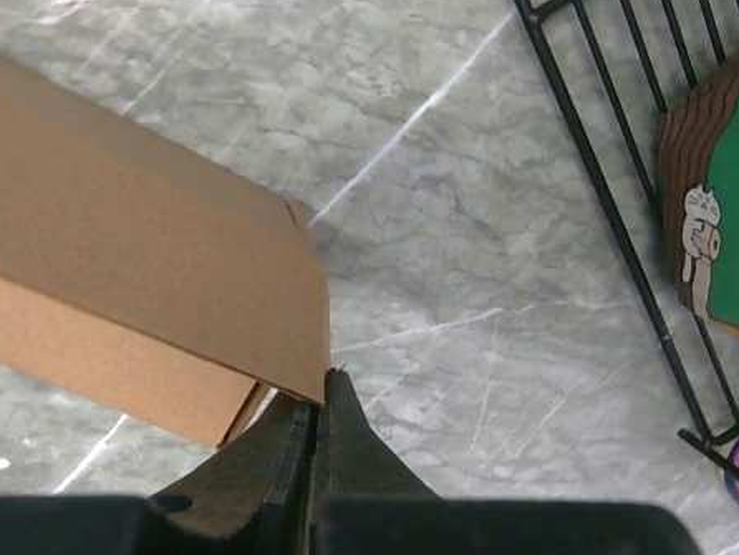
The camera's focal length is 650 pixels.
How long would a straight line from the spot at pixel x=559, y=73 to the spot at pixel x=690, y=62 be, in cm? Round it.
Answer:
5 cm
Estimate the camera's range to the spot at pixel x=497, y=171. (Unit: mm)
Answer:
259 mm
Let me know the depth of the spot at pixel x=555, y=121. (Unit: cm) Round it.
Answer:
26 cm
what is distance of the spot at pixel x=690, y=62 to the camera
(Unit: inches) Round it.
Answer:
10 in
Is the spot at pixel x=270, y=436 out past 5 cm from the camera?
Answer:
Yes
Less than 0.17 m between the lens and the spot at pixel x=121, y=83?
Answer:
No
